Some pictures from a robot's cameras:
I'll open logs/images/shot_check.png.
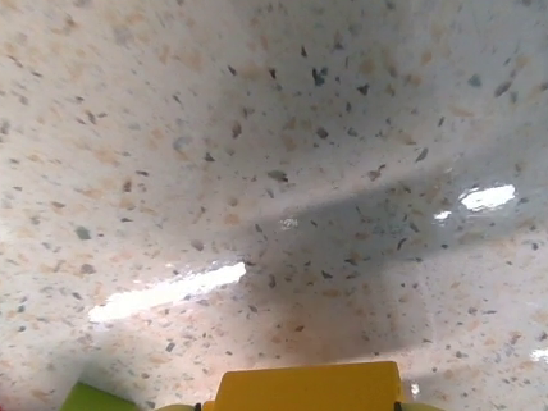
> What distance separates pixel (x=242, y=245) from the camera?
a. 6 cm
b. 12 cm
b. 12 cm
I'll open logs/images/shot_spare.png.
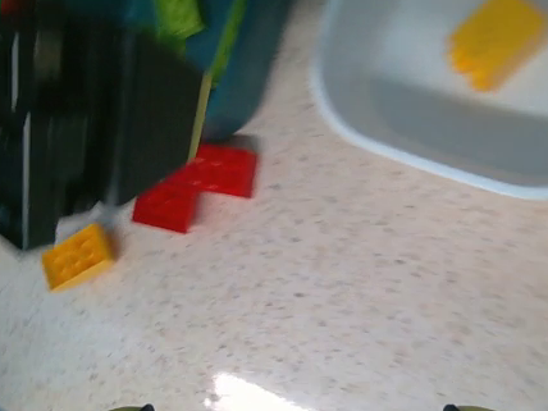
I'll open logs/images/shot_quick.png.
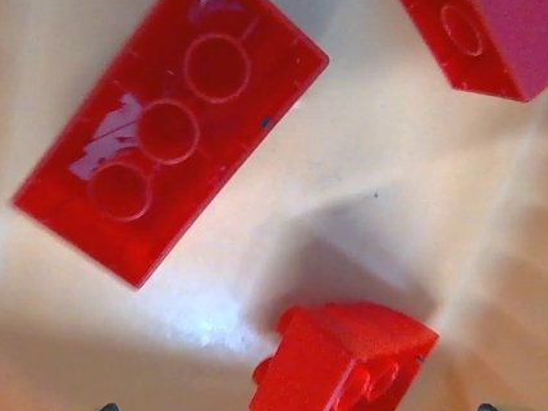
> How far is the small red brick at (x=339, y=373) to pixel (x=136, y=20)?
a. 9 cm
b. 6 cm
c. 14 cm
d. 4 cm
a. 9 cm
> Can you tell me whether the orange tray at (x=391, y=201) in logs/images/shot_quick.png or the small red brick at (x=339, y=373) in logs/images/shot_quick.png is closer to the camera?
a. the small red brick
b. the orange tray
a. the small red brick
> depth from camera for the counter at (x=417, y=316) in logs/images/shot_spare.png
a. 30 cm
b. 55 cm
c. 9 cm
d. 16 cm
a. 30 cm
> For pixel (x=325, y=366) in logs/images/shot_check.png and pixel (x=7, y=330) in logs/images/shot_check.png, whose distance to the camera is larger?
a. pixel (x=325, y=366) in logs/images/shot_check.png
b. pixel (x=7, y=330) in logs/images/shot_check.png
b. pixel (x=7, y=330) in logs/images/shot_check.png
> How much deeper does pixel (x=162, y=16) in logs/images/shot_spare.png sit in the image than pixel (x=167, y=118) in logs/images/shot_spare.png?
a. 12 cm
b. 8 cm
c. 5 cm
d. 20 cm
d. 20 cm
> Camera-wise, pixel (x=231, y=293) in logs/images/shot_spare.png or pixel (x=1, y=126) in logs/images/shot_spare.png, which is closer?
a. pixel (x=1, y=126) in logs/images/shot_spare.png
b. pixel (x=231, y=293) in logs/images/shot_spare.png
a. pixel (x=1, y=126) in logs/images/shot_spare.png
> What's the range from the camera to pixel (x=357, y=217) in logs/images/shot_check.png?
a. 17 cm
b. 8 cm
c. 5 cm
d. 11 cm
d. 11 cm
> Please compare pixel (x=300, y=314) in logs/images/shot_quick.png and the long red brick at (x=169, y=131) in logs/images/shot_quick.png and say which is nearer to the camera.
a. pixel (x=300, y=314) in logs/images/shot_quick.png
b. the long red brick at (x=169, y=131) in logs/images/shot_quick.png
b. the long red brick at (x=169, y=131) in logs/images/shot_quick.png
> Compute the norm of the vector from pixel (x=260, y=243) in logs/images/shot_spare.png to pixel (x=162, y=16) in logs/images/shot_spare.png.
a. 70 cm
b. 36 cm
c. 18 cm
c. 18 cm
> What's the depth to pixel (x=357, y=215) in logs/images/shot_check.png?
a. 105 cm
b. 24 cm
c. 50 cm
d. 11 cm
d. 11 cm
